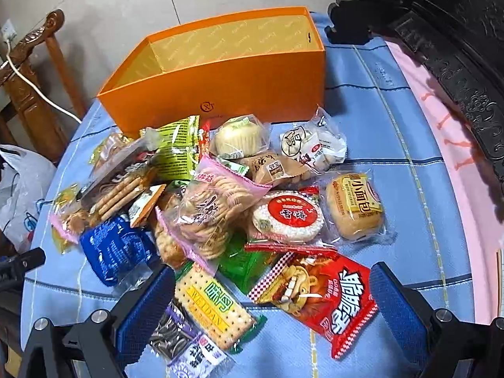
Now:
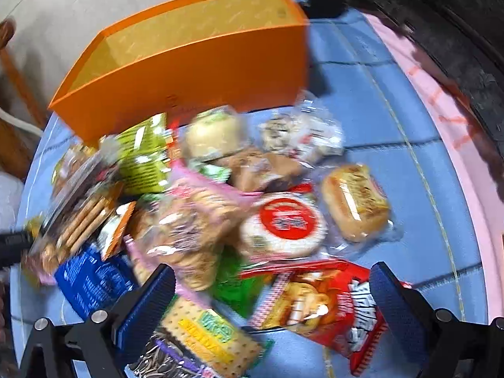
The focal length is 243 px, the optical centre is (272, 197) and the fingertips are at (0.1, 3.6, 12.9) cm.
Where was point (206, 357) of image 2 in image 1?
[204, 323]
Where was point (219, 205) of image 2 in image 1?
[235, 191]
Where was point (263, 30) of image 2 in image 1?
[291, 53]
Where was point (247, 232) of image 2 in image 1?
[255, 216]
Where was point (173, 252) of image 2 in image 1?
[193, 222]
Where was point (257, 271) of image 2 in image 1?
[259, 246]
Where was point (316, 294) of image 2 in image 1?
[307, 276]
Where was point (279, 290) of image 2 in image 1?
[277, 271]
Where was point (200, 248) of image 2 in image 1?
[215, 222]
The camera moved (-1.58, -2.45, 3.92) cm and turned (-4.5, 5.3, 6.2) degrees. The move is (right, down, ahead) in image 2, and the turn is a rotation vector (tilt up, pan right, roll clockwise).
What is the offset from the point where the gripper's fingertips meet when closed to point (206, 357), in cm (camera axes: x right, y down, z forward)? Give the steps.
In image 1: (204, 323)
Lens distortion: too large to triangulate
Estimated depth ≈ 17.5 cm
Right of the camera ≈ -5.9 cm
Down from the camera ≈ 14.1 cm
Offset = (right, down, depth) - fingertips = (-5.9, 14.1, 17.5) - (0.1, 3.6, 12.9) = (-6.0, 10.5, 4.6) cm
Is that point where the fingertips would close? no
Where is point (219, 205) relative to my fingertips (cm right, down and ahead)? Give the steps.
In image 1: (235, 191)
Lens distortion: small
Without the rotation = (235, 191) rotated by (4.5, -5.3, -6.2) degrees = (210, 177)
Shift in y = 177 - 205 = -28 px
Pixels from centre = 177 - 197 = -20 px
Depth = (focal length × move down - pixels from centre × move ahead) / shift = (243 × (-2.45) - (-20) × 3.92) / (-28) = (-595.35 - (-78.4)) / (-28) = -516.95 / (-28) = 18.5 cm
Right of the camera ≈ -4.2 cm
Down from the camera ≈ 0.6 cm
Offset = (right, down, depth) - fingertips = (-4.2, 0.6, 18.5) - (0.1, 3.6, 12.9) = (-4.3, -3.0, 5.6) cm
Is that point where the fingertips would close? no
